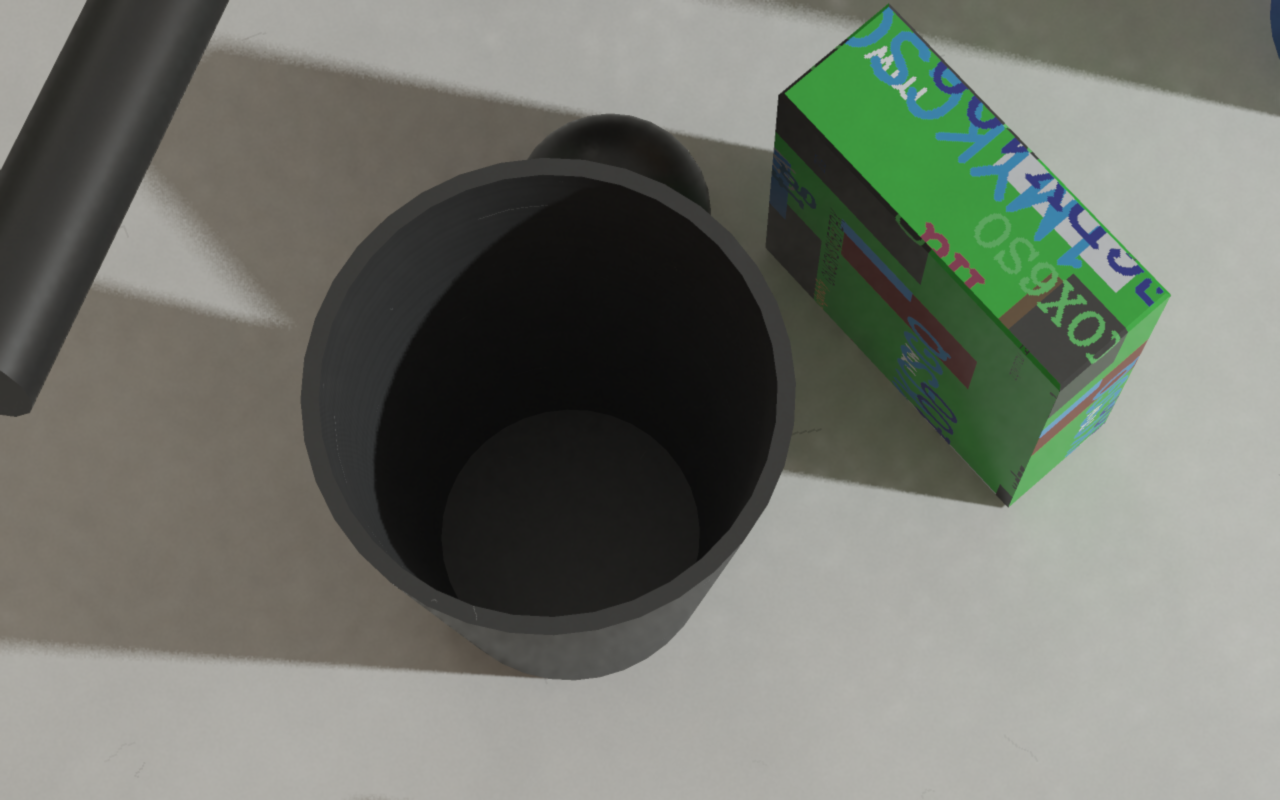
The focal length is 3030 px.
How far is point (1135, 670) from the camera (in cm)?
59.5
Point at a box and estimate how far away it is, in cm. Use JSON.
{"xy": [954, 255], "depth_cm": 52.7}
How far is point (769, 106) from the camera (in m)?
0.63
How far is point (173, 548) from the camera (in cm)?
60.4
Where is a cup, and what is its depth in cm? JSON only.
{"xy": [550, 409], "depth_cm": 60.5}
